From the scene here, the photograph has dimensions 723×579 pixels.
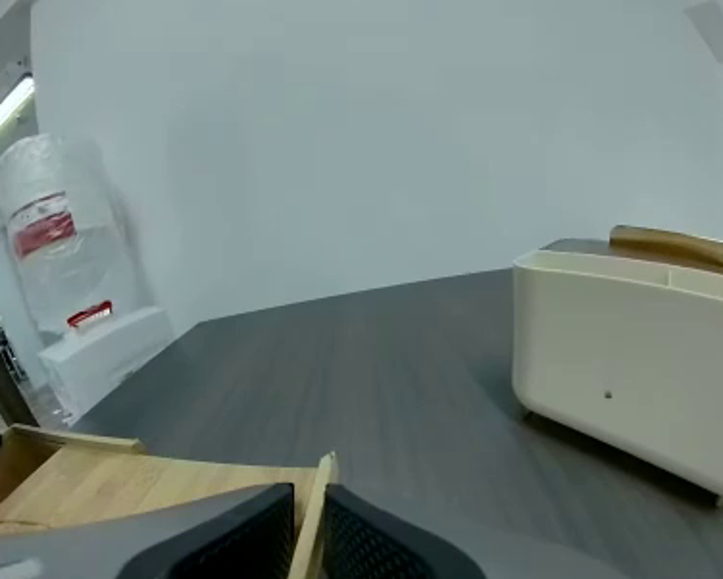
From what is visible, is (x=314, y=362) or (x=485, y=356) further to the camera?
(x=314, y=362)

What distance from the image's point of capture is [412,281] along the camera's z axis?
2.239ft

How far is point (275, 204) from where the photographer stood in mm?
643

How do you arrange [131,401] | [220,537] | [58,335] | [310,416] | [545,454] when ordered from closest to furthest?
[220,537], [545,454], [310,416], [131,401], [58,335]

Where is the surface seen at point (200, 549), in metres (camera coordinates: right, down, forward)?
(-0.039, 0.063, 0.048)

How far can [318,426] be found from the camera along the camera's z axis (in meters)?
0.25

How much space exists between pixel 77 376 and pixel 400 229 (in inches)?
28.49

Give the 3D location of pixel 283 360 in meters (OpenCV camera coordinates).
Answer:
(-0.111, 0.100, 0.401)

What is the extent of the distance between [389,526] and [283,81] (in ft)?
2.46

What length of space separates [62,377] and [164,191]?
484 mm

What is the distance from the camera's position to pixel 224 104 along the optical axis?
58.5 cm

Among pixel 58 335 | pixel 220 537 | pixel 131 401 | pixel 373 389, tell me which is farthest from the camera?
pixel 58 335

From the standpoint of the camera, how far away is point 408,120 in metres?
0.60

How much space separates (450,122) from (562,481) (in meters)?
0.66

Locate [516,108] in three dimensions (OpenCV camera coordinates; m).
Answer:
(0.341, -0.404, 0.590)

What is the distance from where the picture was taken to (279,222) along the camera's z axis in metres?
0.65

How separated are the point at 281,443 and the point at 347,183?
0.55 m

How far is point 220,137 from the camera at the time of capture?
60.3 cm

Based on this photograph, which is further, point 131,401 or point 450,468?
point 131,401

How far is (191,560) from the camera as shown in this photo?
0.04 m

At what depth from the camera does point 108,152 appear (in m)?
0.59

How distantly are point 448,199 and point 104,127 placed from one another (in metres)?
0.88

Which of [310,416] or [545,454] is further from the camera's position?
[310,416]
